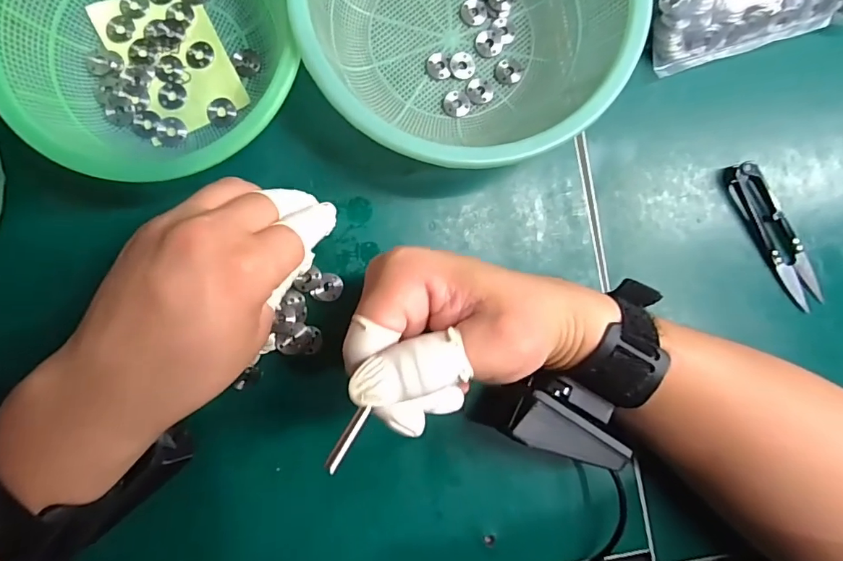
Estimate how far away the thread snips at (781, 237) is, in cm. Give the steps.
Endpoints: (729, 168), (809, 307)
Physical span ≈ 10.5 cm
Apparent span = sqrt((809 - 729)^2 + (307 - 168)^2) = 160 px
Focal length ≈ 480 px
Distance from the camera = focal length * physical span / apparent span = 480 * 10.5 / 160 = 31.5 cm
